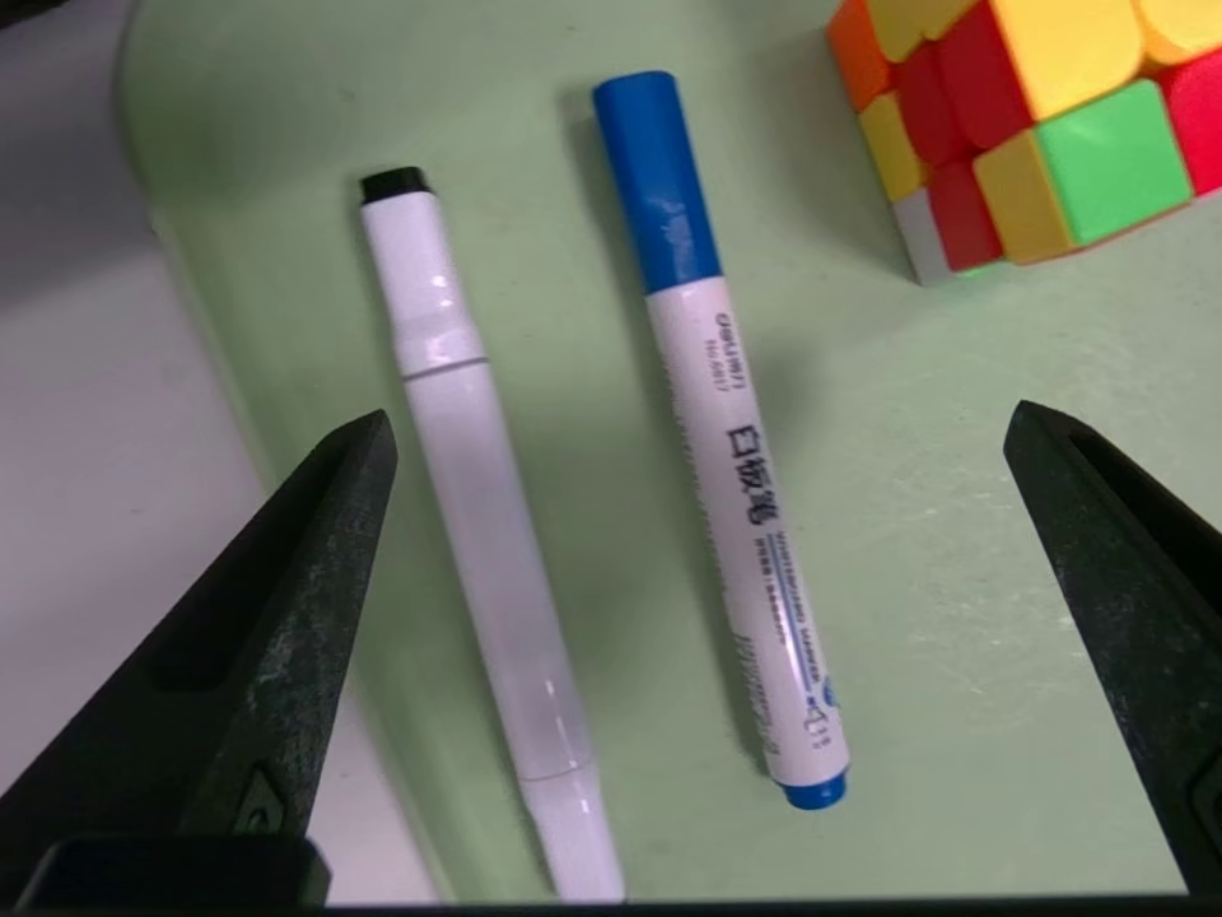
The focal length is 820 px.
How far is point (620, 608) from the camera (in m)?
0.17
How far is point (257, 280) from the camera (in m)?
0.16
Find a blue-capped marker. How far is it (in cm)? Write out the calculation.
Position in the image: (730, 473)
Opposite edges: (629, 74), (822, 809)
Size in pixels = √((822 − 629)² + (809 − 74)²) = 760 px
Actual size ≈ 14.6 cm
Depth = focal length × actual size / size in pixels = 820 × 14.6 / 760 = 15.8 cm
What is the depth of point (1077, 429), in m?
0.11
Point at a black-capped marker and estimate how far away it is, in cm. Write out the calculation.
Position in the image: (469, 510)
Opposite edges: (452, 550), (534, 526)
Size in pixels = √((534 − 452)² + (550 − 526)²) = 85 px
Actual size ≈ 1.6 cm
Depth = focal length × actual size / size in pixels = 820 × 1.6 / 85 = 15.4 cm
